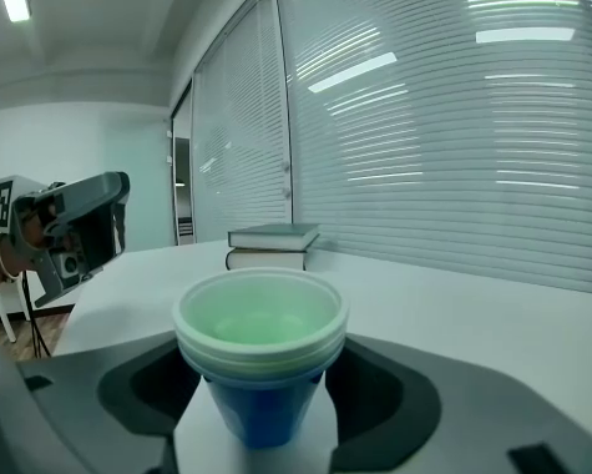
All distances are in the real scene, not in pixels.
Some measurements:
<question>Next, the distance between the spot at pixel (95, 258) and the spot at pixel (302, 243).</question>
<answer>0.344m</answer>
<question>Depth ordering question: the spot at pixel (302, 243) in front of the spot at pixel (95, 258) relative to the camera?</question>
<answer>No</answer>
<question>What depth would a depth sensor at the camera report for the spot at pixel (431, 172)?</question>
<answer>0.402m</answer>
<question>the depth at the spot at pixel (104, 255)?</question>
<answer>0.157m</answer>
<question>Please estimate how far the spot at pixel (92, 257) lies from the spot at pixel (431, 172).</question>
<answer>0.642m</answer>
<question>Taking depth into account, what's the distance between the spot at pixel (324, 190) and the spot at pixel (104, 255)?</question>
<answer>0.585m</answer>
